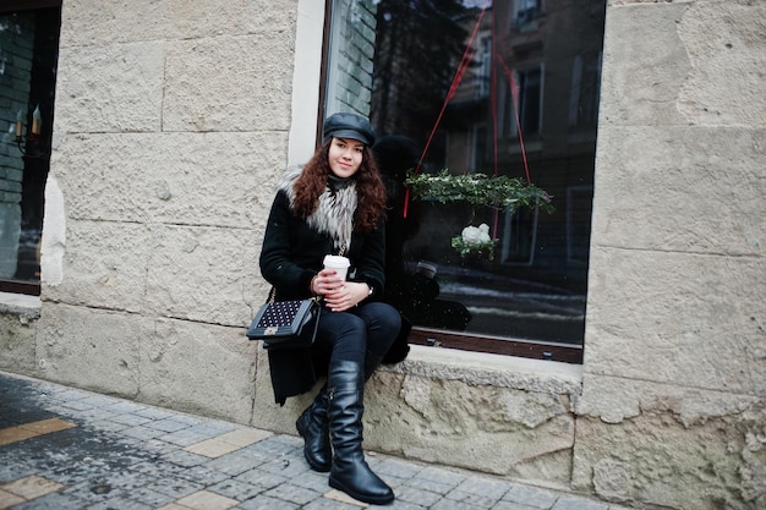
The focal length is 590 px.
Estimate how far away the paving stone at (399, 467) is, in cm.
292.0
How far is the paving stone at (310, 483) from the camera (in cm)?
266.1
